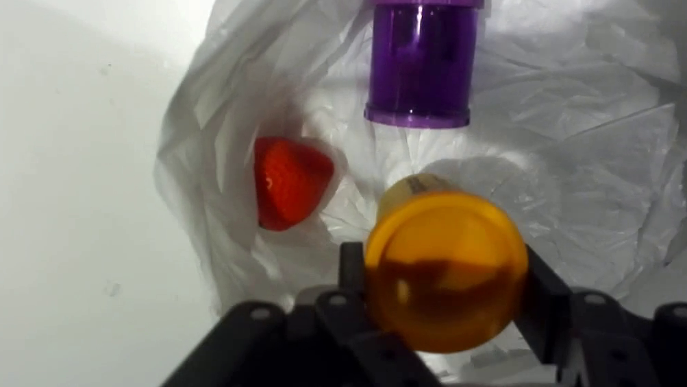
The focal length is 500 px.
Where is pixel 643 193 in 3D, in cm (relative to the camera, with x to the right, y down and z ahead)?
(14.4, 0.0, 24.2)

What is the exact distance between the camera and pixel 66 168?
0.877 feet

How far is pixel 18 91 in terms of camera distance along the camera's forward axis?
0.256 metres

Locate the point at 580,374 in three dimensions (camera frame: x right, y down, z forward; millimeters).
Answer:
(46, 35, 96)

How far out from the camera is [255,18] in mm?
157

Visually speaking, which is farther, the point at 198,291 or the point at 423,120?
the point at 198,291

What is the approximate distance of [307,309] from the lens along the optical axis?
0.128 m

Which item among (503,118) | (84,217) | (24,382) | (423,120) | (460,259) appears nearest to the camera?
(460,259)

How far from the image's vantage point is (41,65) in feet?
0.823

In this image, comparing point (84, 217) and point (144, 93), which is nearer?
point (144, 93)

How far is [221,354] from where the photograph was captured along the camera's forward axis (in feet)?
0.335

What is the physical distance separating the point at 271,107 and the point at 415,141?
7.1 centimetres

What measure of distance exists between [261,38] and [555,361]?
13.2cm

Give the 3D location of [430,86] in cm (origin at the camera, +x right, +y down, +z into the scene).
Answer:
(3.4, -4.2, 19.9)

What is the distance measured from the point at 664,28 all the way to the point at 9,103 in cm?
31.1

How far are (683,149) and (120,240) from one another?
0.946 feet

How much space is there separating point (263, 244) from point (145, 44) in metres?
0.118

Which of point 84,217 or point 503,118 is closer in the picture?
point 503,118

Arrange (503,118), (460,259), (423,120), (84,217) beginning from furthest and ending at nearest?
1. (84,217)
2. (503,118)
3. (423,120)
4. (460,259)

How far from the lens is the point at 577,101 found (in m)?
0.231

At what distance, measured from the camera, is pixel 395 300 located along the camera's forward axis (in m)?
0.151

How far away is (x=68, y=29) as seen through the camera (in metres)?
0.244

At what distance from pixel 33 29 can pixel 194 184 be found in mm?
146
